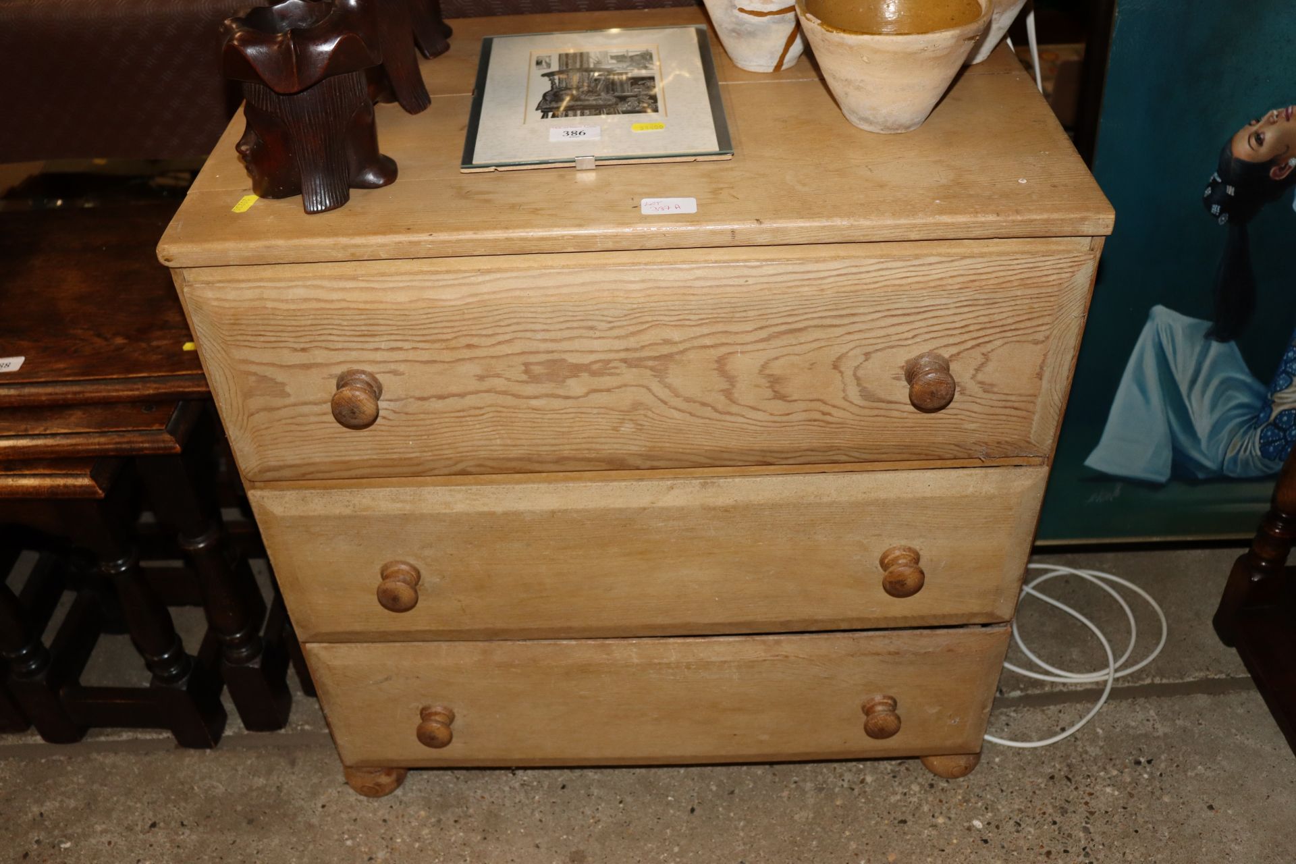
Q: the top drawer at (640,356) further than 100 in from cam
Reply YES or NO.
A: NO
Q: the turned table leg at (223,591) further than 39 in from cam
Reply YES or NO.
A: YES
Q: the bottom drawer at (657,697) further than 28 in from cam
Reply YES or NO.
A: YES
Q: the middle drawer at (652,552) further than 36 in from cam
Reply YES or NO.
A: YES
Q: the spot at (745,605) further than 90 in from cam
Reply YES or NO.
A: NO
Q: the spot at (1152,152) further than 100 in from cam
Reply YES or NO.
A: NO
